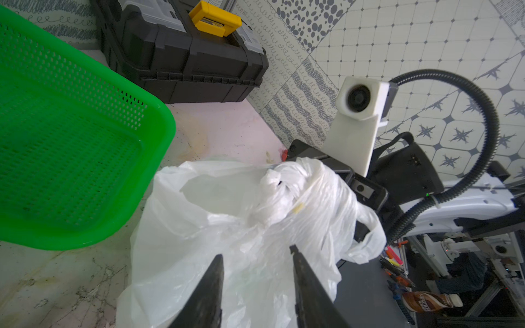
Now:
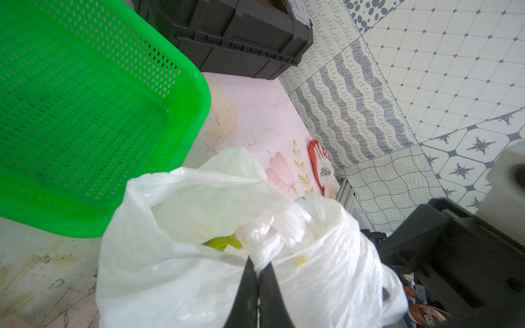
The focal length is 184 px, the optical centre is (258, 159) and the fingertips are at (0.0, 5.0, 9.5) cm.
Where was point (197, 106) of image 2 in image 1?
[163, 132]
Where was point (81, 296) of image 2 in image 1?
[64, 313]
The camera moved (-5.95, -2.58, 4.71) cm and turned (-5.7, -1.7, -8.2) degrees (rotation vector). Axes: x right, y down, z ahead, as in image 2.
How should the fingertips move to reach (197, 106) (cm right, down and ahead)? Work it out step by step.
Match in image 1: (163, 132)
Lens distortion: small
With the camera's turn undone = (163, 132) rotated by (5.7, 1.7, 8.2) degrees = (174, 100)
Disparity in x = 174 - 197 = -23 px
Pixels from centre = 174 - 258 = -84 px
Depth = (focal length * move right - pixels from centre * move ahead) / disparity = (184 * (-5.95) - (-84) * 4.71) / (-23) = (-1094.8 - (-395.64)) / (-23) = -699.16 / (-23) = 30.4 cm
Right of the camera ~ -10.2 cm
Down from the camera ~ -8.3 cm
Offset = (right, down, depth) - fingertips = (-10.2, -8.3, 30.4) - (0.0, 5.0, 9.5) = (-10.2, -13.3, 20.9) cm
Would the fingertips close on that exact spot? no
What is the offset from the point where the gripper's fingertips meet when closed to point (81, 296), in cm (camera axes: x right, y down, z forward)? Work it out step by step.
Match in image 1: (64, 313)
Lens distortion: small
With the camera's turn undone = (64, 313) rotated by (5.7, 1.7, 8.2) degrees = (70, 255)
Disparity in y = 255 - 296 = -41 px
Pixels from centre = 255 - 159 = 96 px
Depth = (focal length * move down - pixels from centre * move ahead) / disparity = (184 * (-2.58) - 96 * 4.71) / (-41) = (-474.72 - 452.16) / (-41) = -926.88 / (-41) = 22.6 cm
Right of the camera ~ -21.8 cm
Down from the camera ~ 15.8 cm
Offset = (right, down, depth) - fingertips = (-21.8, 15.8, 22.6) - (0.0, 5.0, 9.5) = (-21.8, 10.8, 13.1) cm
Would the fingertips close on that exact spot? no
